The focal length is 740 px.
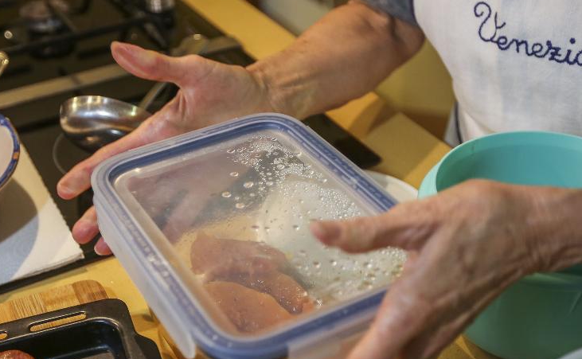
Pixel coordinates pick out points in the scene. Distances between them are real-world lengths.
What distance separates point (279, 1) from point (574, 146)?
1853 mm

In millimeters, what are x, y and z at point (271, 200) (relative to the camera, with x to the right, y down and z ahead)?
(-15, 16, 588)

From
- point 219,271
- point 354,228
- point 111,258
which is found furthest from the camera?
point 111,258

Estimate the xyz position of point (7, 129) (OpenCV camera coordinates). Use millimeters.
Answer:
(-330, -58, 859)

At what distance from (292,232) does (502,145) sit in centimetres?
24

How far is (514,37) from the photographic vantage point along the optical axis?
83 centimetres

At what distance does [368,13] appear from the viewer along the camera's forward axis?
1002 mm

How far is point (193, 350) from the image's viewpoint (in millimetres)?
466

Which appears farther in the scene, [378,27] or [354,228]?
[378,27]

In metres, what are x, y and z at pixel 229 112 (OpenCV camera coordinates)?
(-0.07, -0.07, 0.81)

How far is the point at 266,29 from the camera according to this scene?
1297 millimetres

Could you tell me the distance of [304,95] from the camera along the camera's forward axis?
90 centimetres

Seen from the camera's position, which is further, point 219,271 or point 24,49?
point 24,49

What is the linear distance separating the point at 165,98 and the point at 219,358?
679 millimetres

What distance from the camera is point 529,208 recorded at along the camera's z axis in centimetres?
50

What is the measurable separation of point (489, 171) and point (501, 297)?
0.15 meters

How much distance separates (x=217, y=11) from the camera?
1369 millimetres

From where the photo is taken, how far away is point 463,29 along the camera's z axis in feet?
2.90

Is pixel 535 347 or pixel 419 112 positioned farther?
pixel 419 112

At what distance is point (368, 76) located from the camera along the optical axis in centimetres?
99

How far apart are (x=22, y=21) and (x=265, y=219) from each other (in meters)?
0.88

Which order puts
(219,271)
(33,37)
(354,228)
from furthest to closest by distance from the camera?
(33,37) → (219,271) → (354,228)

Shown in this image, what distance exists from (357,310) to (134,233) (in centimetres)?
17
